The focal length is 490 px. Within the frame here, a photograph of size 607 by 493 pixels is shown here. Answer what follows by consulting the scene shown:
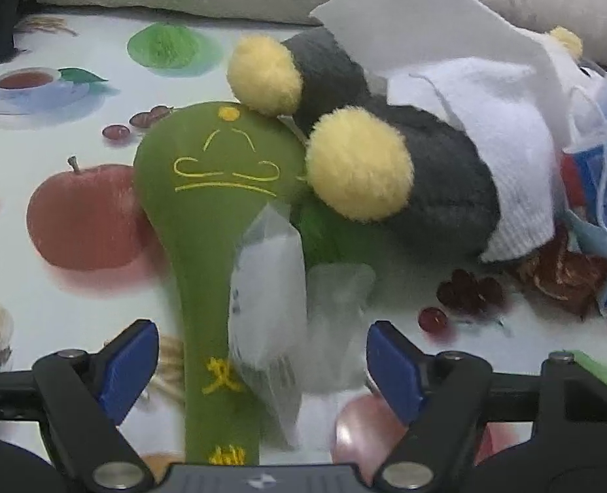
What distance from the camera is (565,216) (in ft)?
0.891

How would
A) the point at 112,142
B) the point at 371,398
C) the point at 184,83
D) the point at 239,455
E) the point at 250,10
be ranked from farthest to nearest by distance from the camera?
the point at 250,10 → the point at 184,83 → the point at 112,142 → the point at 371,398 → the point at 239,455

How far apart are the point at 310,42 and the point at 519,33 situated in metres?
0.124

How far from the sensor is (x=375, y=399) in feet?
0.780

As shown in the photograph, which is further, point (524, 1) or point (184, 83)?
point (524, 1)

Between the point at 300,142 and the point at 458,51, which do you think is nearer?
the point at 458,51

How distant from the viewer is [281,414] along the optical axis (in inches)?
7.82

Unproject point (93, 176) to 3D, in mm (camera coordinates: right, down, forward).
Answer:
(-137, -45, 296)

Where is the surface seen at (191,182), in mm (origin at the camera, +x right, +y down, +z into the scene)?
(-57, -33, 245)

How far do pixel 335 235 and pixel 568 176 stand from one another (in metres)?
0.148

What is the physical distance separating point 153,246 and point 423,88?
0.560ft

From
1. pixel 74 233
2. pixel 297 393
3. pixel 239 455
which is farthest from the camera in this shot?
pixel 74 233

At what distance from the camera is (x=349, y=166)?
0.208 meters

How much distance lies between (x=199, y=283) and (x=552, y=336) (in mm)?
223

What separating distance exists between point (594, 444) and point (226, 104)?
0.871 ft

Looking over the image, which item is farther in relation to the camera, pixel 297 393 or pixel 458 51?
pixel 458 51

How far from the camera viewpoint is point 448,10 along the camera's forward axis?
22.5cm

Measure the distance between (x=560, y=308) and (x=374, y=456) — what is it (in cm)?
17.3

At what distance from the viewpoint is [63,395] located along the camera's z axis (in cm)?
7.9

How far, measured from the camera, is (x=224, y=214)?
239 millimetres

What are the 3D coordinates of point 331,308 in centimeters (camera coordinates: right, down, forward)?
(1.4, 3.2, 25.1)

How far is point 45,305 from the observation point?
234mm

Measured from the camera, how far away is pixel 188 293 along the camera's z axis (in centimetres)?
22.2
